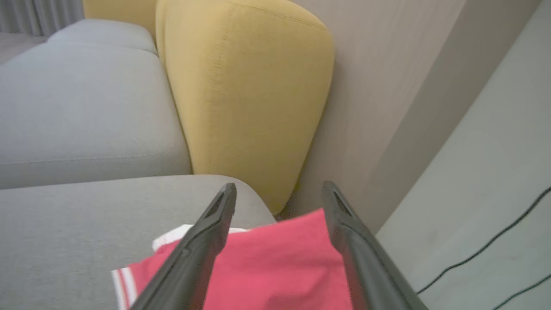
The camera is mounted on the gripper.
- viewer distance to the point at x=253, y=187: 581 mm.
- the yellow backrest at x=246, y=86 distance to camera: 413 mm.
- distance the yellow backrest at x=246, y=86 to the point at x=193, y=129: 182 mm.
